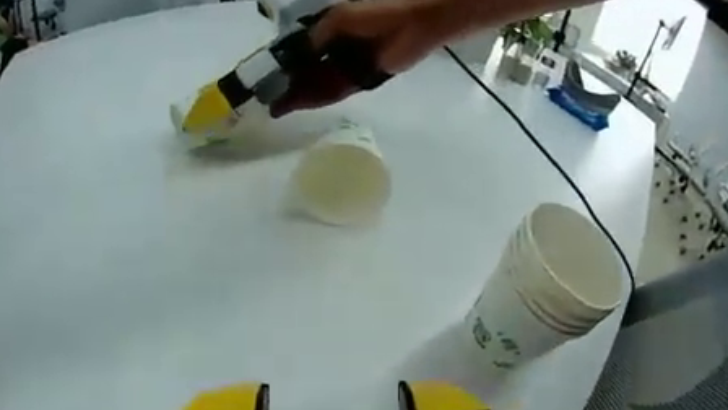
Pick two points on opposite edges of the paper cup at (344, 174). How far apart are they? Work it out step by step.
Real size ≈ 7.4 cm
Edge pixels: (306, 153), (387, 199)
Size in the image = √((387 - 306)² + (199 - 153)²) = 93 px
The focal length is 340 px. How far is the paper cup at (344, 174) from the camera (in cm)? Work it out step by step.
Depth = focal length · real size / size in the image = 340 · 7.4 / 93 = 27.1 cm
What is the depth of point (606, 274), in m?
0.153
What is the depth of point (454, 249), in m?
0.285
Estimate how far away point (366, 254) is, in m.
0.267
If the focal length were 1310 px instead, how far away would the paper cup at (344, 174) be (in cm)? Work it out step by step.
Depth = focal length · real size / size in the image = 1310 · 7.4 / 93 = 104.2 cm
